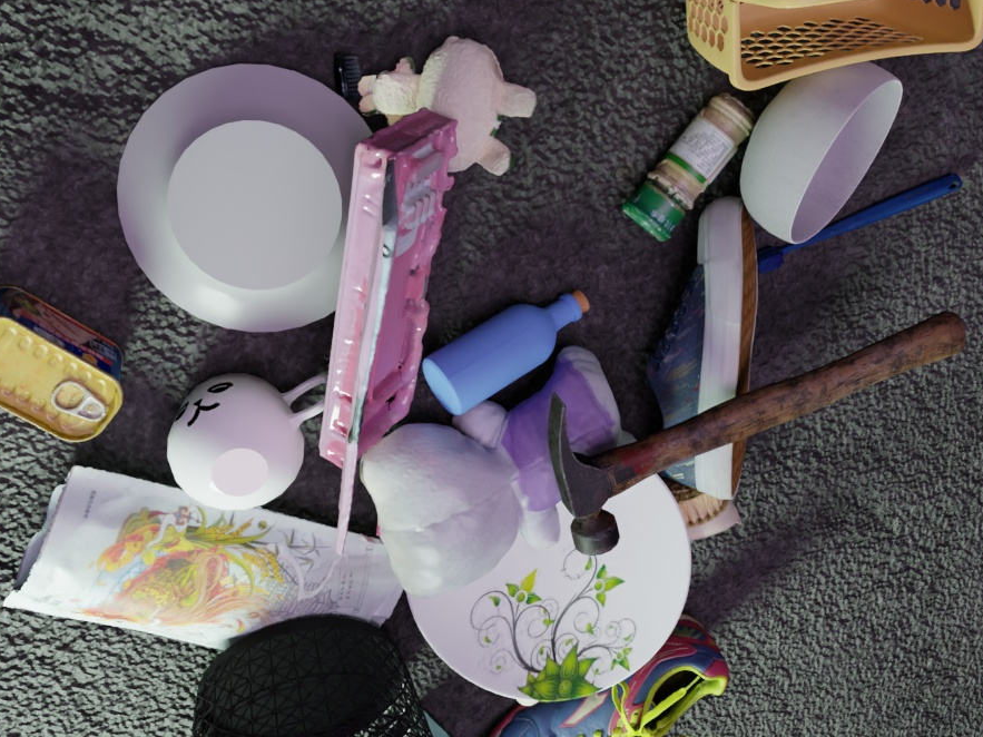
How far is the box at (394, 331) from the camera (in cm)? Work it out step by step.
Endpoints: (394, 123), (341, 551)
Actual size ~ 26.5 cm
Size in pixels = sqrt((394 - 341)**2 + (551 - 123)**2) = 431 px
Focal length ~ 1020 px
Distance from the camera = focal length * actual size / size in pixels = 1020 * 26.5 / 431 = 62.7 cm
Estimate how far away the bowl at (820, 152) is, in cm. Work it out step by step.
Endpoints: (873, 63), (765, 231)
Actual size ~ 14.1 cm
Size in pixels = sqrt((873 - 765)**2 + (231 - 63)**2) = 200 px
Distance from the camera = focal length * actual size / size in pixels = 1020 * 14.1 / 200 = 71.9 cm
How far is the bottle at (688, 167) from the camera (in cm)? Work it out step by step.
Endpoints: (739, 100), (640, 227)
Actual size ~ 11.5 cm
Size in pixels = sqrt((739 - 640)**2 + (227 - 100)**2) = 161 px
Distance from the camera = focal length * actual size / size in pixels = 1020 * 11.5 / 161 = 72.9 cm
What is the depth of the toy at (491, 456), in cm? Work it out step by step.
Endpoints: (378, 534), (619, 416)
Actual size ~ 19.8 cm
Size in pixels = sqrt((619 - 378)**2 + (534 - 416)**2) = 268 px
Distance from the camera = focal length * actual size / size in pixels = 1020 * 19.8 / 268 = 75.4 cm
